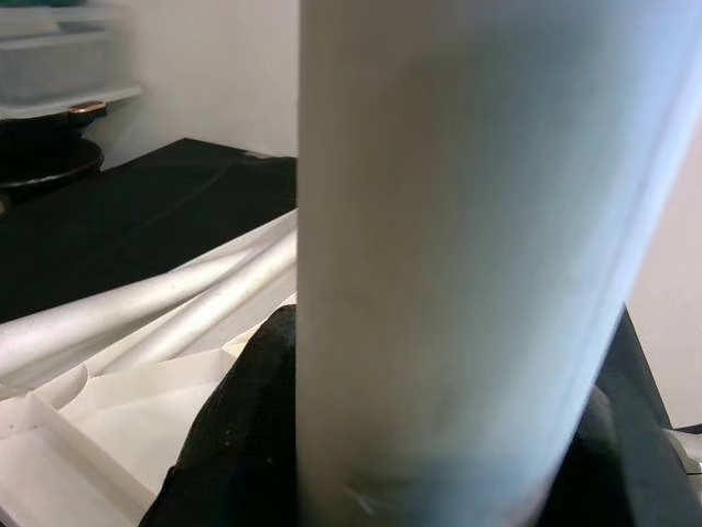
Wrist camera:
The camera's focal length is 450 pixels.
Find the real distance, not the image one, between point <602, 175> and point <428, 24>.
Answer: 23 millimeters
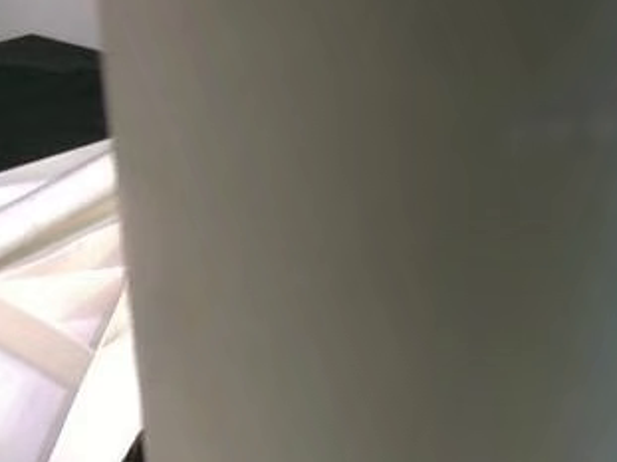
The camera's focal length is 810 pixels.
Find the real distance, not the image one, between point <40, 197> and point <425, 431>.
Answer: 540 millimeters
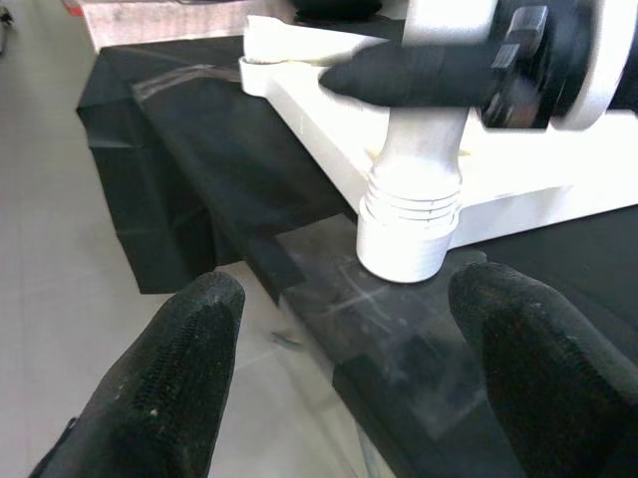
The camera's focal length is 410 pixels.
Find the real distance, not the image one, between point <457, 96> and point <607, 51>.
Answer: 51 millimeters
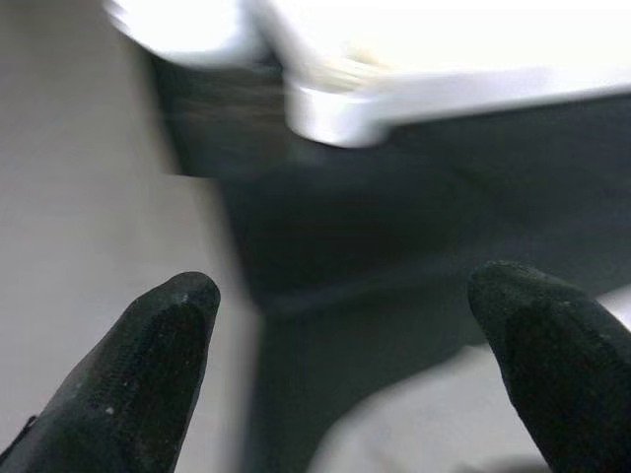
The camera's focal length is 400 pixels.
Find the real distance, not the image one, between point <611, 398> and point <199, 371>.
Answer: 75 millimeters
